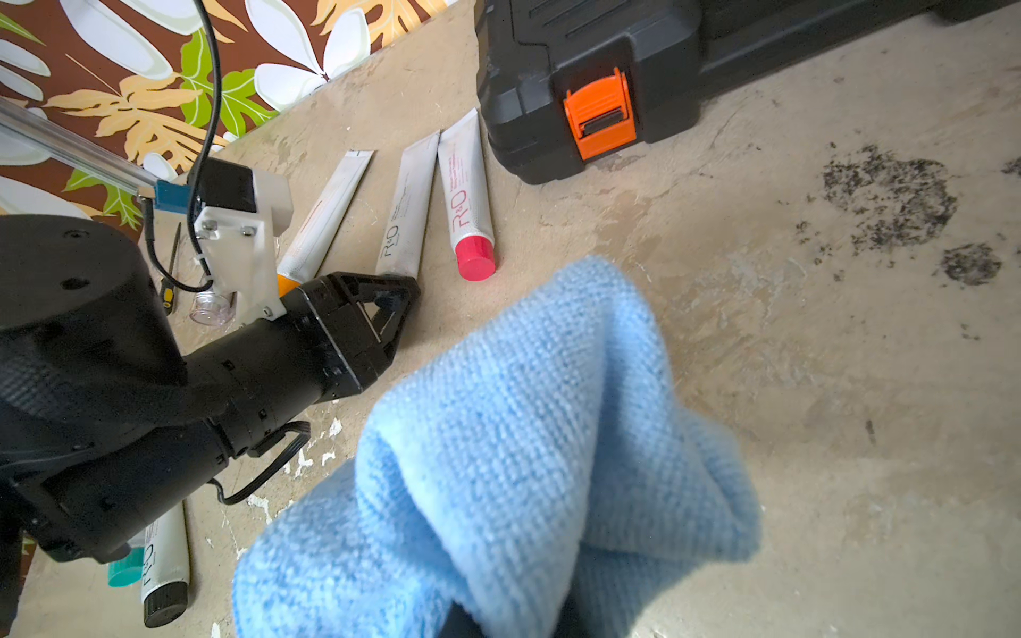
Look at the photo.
> To avoid crossing, the arm entering from the image's right edge should take which object, the black cap at (165, 603) or the toothpaste tube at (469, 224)?
Options: the toothpaste tube | the black cap
the toothpaste tube
> Seen from the camera, does reaching the black cap at (165, 603) from its left put the hand between the toothpaste tube and the black cap at (165, 603)?
Options: no | yes
no
> Which of the black cap at (165, 603) or the toothpaste tube survives longer if the picture is cropped downward from its top?
Options: the toothpaste tube | the black cap
the black cap
